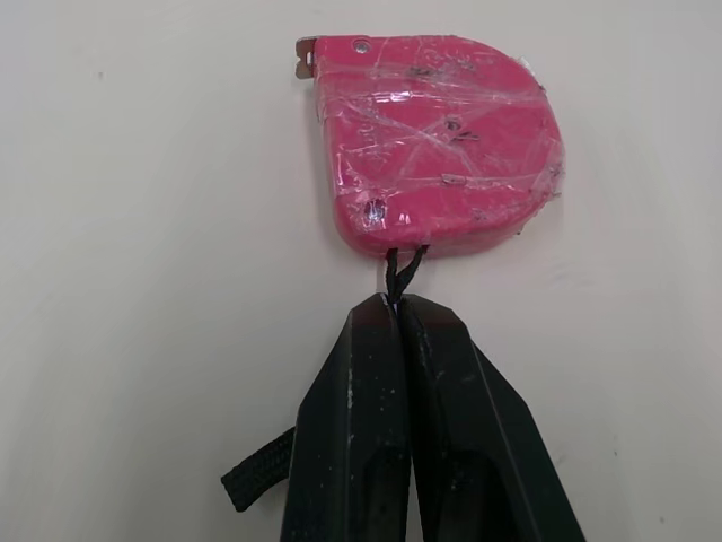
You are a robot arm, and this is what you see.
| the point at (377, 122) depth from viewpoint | 10.6 cm |
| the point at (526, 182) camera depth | 10.4 cm |
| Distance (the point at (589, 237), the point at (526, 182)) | 3.1 cm |
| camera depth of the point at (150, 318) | 10.3 cm |
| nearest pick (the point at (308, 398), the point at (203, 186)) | the point at (308, 398) |
